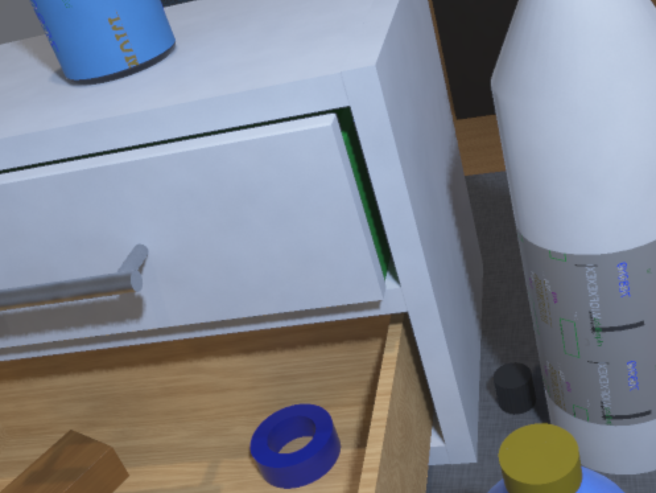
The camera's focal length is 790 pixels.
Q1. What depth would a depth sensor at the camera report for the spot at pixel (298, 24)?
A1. About 45.2 cm

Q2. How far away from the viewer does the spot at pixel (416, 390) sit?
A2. About 46.6 cm

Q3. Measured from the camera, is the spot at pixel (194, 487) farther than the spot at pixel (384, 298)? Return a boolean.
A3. True

